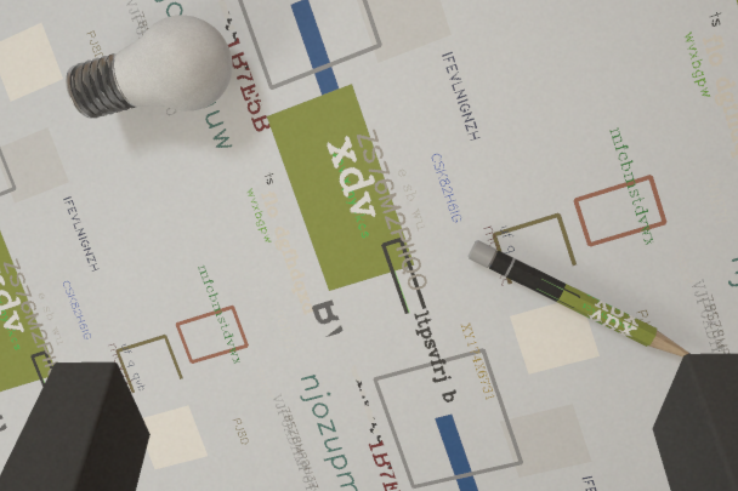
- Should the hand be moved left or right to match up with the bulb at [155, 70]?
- That's left.
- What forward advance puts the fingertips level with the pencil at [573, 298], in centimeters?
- 14.9 centimeters ahead.
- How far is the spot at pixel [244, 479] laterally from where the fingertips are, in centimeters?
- About 7.3 centimeters to the left.
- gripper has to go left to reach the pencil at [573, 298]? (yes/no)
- No.
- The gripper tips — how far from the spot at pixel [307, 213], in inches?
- 9.6 inches in a straight line.
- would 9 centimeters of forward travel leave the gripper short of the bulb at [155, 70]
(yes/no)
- Yes.
